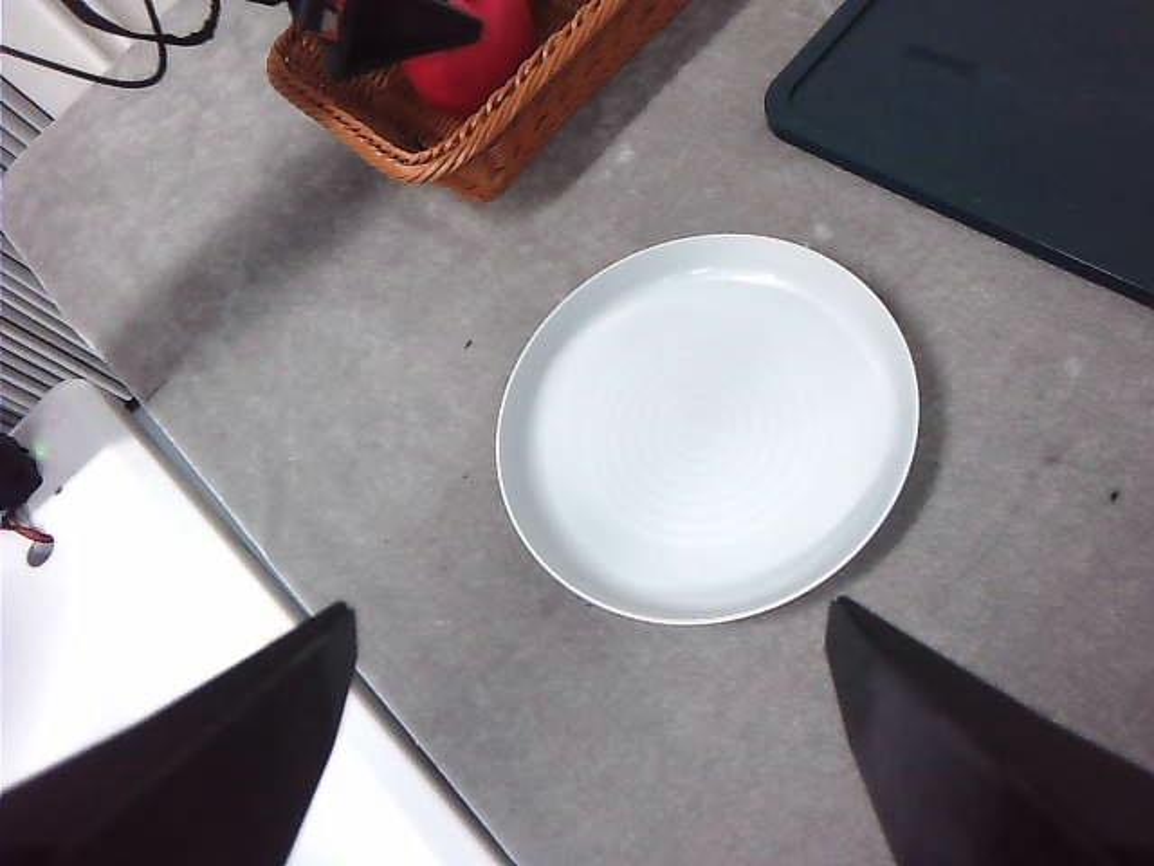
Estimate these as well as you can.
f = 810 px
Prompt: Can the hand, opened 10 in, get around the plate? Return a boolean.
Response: True

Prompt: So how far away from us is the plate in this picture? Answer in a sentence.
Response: The camera sees the plate at a depth of 14.4 in.

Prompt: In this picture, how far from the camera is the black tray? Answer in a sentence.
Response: The camera is separated from the black tray by 14.9 in.

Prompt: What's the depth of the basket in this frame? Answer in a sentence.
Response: The estimated depth of the basket from the camera is 16.2 in.

